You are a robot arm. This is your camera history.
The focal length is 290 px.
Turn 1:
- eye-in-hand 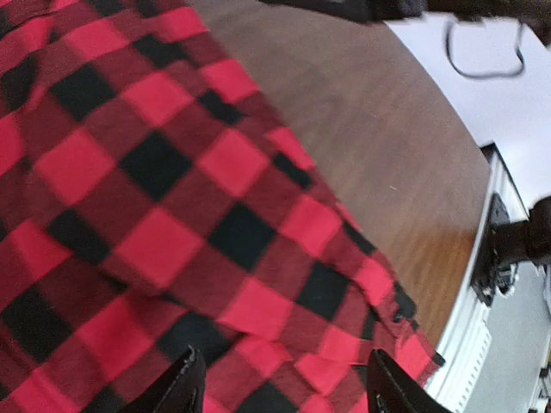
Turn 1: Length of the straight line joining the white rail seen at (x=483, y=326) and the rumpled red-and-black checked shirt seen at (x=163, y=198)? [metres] 0.432 m
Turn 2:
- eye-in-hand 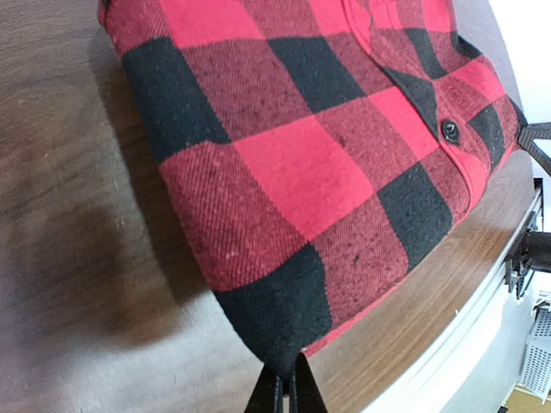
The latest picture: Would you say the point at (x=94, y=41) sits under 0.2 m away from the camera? Yes
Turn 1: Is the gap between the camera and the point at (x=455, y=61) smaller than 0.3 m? No
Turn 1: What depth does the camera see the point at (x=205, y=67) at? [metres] 0.206 m
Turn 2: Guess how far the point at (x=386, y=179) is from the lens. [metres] 0.115 m
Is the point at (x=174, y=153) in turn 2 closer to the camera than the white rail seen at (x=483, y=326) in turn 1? Yes
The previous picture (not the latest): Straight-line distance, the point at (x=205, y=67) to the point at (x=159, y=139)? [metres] 0.076 m
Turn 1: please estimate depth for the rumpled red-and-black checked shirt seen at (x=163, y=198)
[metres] 0.173 m
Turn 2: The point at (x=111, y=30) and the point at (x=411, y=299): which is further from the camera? The point at (x=411, y=299)
